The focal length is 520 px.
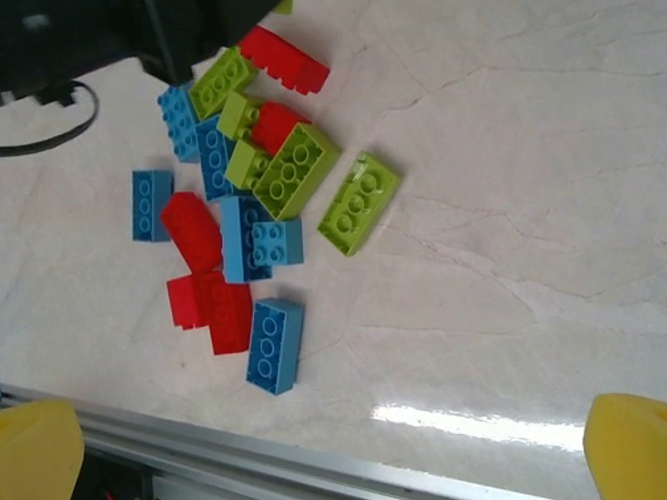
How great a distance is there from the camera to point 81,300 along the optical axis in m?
0.565

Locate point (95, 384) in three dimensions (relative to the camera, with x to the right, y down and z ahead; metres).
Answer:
(-0.256, 0.144, 0.557)

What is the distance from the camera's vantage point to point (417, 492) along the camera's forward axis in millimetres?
350

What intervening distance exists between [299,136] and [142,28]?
16.2 cm

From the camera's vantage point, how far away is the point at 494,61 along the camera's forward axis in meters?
0.294

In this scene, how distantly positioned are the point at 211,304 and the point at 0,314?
1.467 ft

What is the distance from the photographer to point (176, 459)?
48.9cm

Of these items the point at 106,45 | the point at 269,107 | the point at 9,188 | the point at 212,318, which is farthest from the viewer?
the point at 9,188

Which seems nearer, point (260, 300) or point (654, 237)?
point (654, 237)

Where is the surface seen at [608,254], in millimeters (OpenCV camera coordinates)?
(141, 2, 269)

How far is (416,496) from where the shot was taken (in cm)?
35.2

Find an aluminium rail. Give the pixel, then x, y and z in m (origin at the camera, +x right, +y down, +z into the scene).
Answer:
(303, 472), at (-0.023, 0.171, 0.405)

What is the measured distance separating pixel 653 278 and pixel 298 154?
0.724ft

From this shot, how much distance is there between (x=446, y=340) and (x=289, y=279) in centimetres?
12.8

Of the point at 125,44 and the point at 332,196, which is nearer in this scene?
the point at 125,44

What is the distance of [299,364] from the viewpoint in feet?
1.285

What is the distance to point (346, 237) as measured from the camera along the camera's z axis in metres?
0.350

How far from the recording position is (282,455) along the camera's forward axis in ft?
1.355
